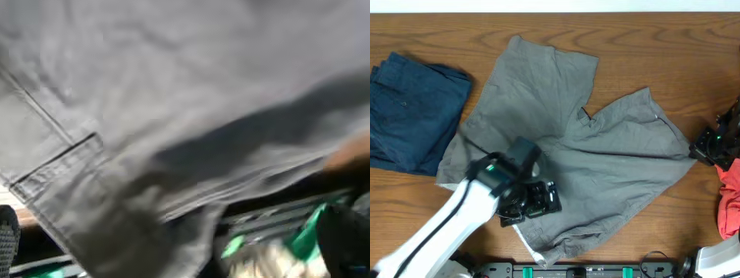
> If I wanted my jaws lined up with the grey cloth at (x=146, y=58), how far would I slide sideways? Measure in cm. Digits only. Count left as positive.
1.0
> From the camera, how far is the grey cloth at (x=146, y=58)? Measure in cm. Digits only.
15.5
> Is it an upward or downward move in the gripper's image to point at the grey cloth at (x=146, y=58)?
up
